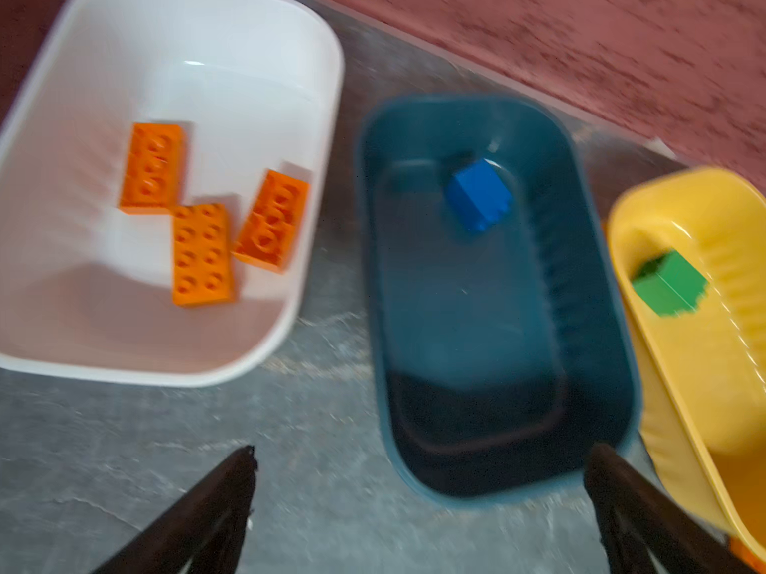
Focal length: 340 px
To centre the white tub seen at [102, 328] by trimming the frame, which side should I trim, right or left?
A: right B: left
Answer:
A: right
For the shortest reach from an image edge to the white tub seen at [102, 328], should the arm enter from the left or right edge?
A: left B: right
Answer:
A: left
